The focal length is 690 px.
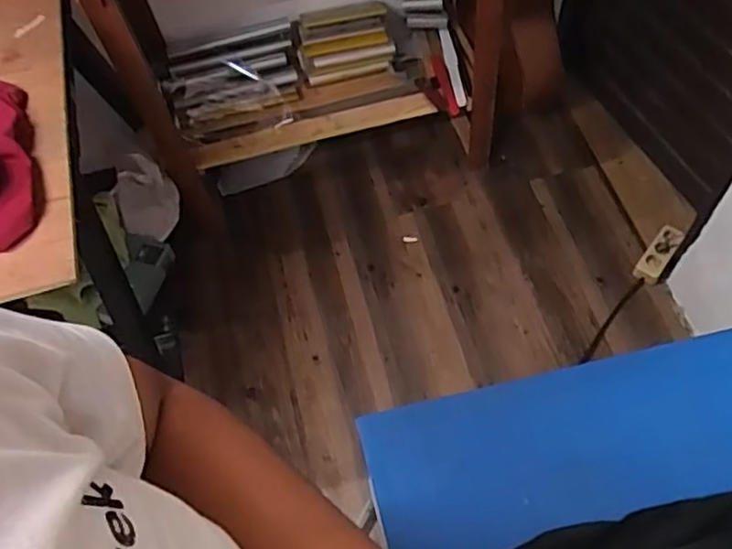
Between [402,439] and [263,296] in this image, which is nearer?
[402,439]

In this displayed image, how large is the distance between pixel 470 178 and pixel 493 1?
1.606 feet

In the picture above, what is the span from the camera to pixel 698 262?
152.3 centimetres

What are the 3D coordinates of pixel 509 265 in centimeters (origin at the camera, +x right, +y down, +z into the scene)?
(36.6, -2.2, 175.3)

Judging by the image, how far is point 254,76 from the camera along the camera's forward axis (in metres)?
1.702

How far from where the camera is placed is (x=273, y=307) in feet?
5.798

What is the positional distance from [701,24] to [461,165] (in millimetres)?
654

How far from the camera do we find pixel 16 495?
0.237m

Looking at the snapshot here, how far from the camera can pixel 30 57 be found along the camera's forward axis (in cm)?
116.2

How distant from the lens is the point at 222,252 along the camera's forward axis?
1.864 metres

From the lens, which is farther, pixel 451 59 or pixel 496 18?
pixel 451 59

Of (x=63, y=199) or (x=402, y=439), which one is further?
(x=63, y=199)

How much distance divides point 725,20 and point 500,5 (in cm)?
53.2

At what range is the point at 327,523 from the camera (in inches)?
15.93

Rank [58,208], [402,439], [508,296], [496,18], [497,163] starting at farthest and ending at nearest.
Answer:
[497,163]
[508,296]
[496,18]
[58,208]
[402,439]

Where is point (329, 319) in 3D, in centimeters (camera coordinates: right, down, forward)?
(-9.2, 11.5, 174.7)

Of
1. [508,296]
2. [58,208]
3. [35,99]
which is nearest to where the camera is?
[58,208]

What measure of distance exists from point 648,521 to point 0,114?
3.300ft

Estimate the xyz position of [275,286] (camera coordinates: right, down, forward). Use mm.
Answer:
(-238, 33, 1813)

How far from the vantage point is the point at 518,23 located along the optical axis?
154.4cm

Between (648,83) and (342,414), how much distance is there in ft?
3.737

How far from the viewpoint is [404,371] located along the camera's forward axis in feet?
5.469

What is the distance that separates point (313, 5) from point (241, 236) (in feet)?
2.108
